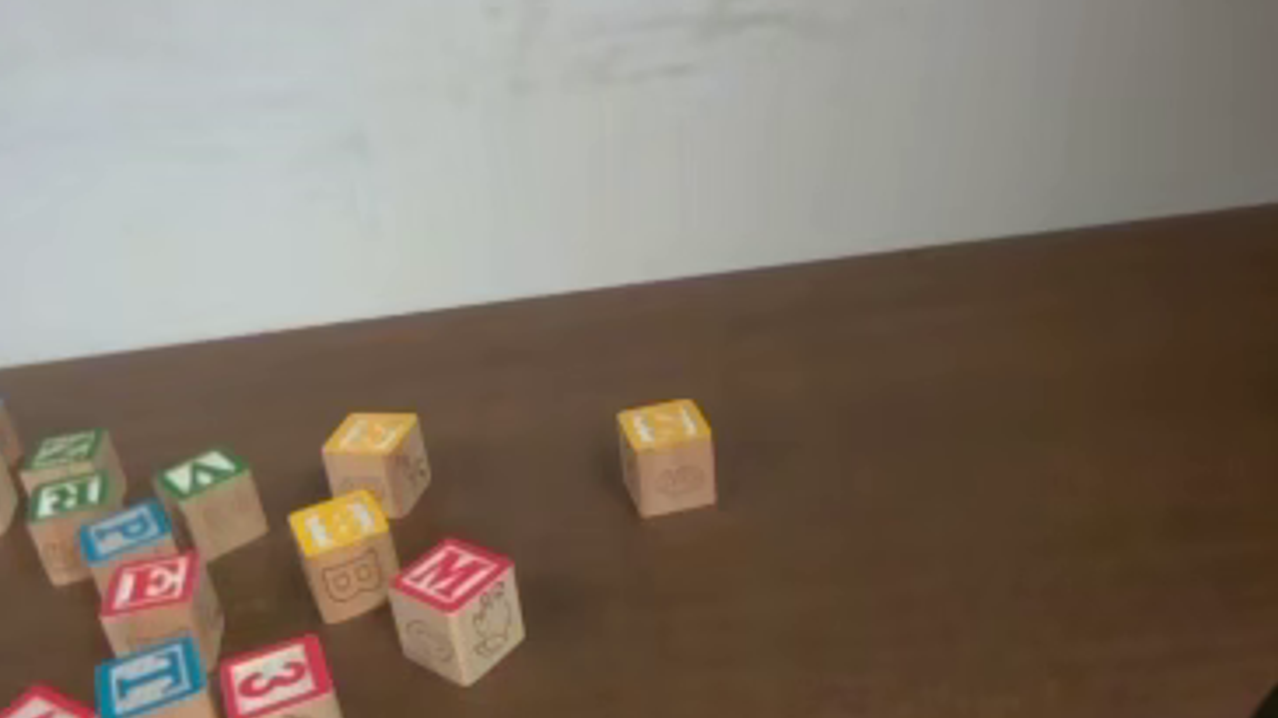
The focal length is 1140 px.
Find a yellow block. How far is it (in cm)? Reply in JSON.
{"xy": [334, 523], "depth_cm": 40.0}
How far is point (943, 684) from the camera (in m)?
0.339
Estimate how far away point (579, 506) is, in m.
0.446
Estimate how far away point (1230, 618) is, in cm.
34.8
